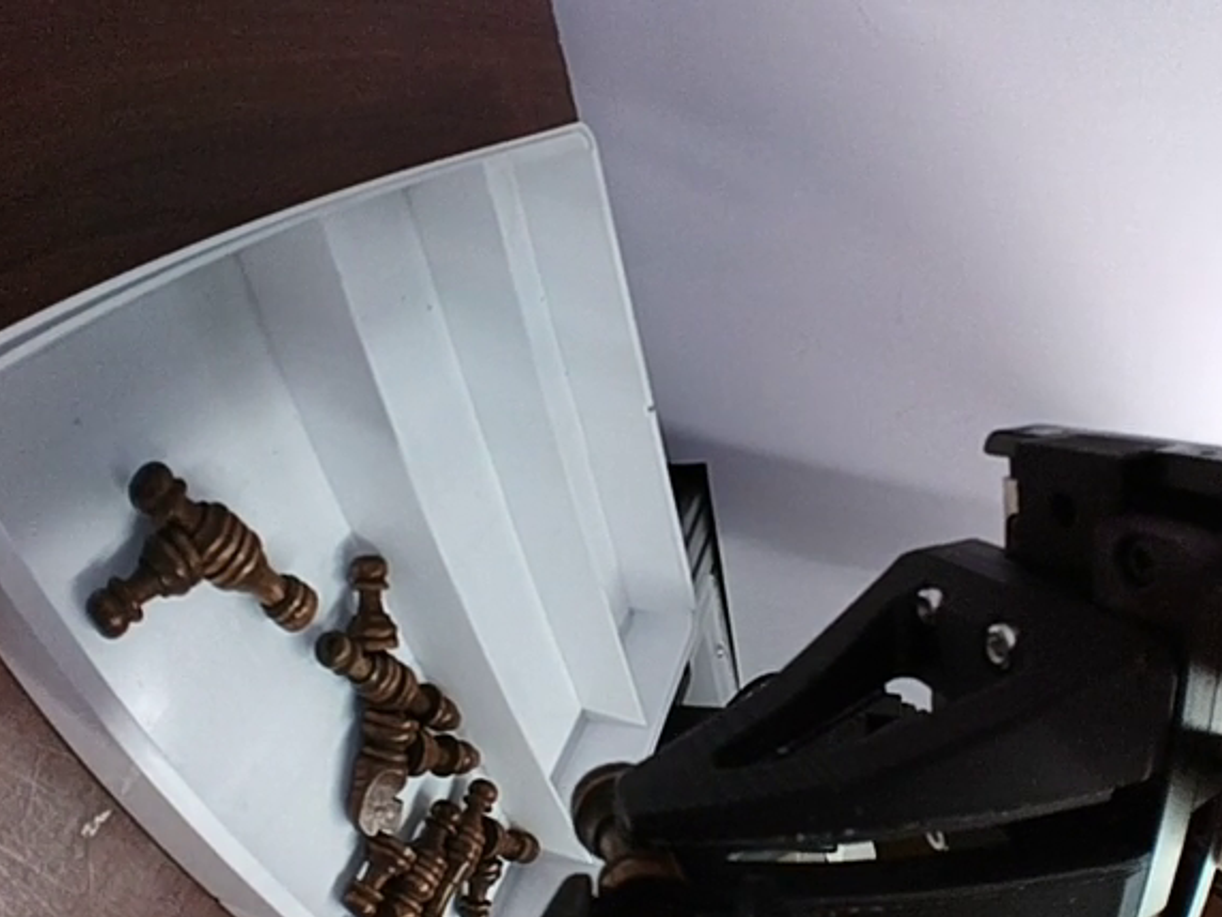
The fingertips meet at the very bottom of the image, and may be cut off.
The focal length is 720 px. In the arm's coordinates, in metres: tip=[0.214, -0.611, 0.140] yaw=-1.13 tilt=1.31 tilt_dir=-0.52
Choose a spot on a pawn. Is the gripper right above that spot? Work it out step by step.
Pawn: at (169, 565)
Where the gripper would land: (670, 907)
Offset right in the image ≈ -0.008 m
Offset up in the image ≈ 0.050 m
Image right, in the arm's axes = (cos(yaw), sin(yaw)) = (cos(-1.13), sin(-1.13)) = (0.427, -0.904)
Image up, in the arm's axes = (-sin(yaw), cos(yaw)) = (0.904, 0.427)
Move = offset right · image right + offset up · image up = -0.008 · (0.427, -0.904) + 0.050 · (0.904, 0.427) = (0.042, 0.029) m
Goal = tip + move = (0.214, -0.611) + (0.042, 0.029) = (0.256, -0.582) m
Length of the move = √(0.042² + 0.029²) = 0.051 m
Lined up (within 0.02 m)? 0.051 ≥ 0.02, so no
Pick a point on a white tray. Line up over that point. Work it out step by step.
White tray: at (394, 443)
Where the gripper would land: (670, 907)
Offset right in the image ≈ 0.044 m (measured in the arm's xy plane; from this camera angle, the point appears left of the landing spot)
Offset up in the image ≈ 0.089 m
Image right, in the arm's axes = (cos(yaw), sin(yaw)) = (cos(-1.13), sin(-1.13)) = (0.427, -0.904)
Image up, in the arm's axes = (-sin(yaw), cos(yaw)) = (0.904, 0.427)
Move = offset right · image right + offset up · image up = 0.044 · (0.427, -0.904) + 0.089 · (0.904, 0.427) = (0.099, -0.002) m
Goal = tip + move = (0.214, -0.611) + (0.099, -0.002) = (0.313, -0.613) m
Length of the move = √(0.099² + (-0.002)²) = 0.099 m
Already lined up (within 0.02 m)? 0.099 ≥ 0.02, so no
